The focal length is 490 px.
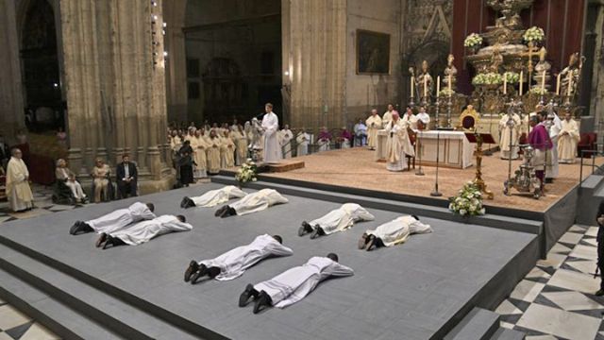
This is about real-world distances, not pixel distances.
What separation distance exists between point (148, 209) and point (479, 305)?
584cm

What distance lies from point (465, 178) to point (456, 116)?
7465 millimetres

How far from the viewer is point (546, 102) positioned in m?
15.9

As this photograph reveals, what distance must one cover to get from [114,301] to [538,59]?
1609 centimetres

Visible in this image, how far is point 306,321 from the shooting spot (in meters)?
4.98

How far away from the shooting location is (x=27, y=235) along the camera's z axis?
8273 mm

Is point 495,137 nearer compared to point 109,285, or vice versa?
point 109,285

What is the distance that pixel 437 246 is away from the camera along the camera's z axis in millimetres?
7297

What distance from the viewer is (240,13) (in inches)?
1030

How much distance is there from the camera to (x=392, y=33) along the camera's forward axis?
22453 mm

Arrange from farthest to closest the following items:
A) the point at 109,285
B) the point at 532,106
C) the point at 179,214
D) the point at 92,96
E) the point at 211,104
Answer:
1. the point at 211,104
2. the point at 532,106
3. the point at 92,96
4. the point at 179,214
5. the point at 109,285

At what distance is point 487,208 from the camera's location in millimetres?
8508

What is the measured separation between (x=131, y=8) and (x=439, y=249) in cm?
973

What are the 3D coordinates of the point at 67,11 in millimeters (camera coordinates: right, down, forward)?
(-5727, -3860, 11953)

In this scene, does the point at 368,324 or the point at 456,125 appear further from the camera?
the point at 456,125

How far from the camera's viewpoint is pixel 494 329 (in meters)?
5.25

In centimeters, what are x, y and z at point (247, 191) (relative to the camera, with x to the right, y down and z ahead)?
(-128, 50, 1156)

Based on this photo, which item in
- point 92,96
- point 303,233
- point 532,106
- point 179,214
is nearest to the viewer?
point 303,233

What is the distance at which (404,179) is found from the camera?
11.2 meters

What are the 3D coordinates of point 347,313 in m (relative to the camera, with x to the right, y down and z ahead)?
(0.48, 1.51, 5.16)

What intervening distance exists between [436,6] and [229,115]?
39.8 ft

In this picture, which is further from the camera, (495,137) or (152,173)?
(495,137)

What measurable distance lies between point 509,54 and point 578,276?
11.9 meters
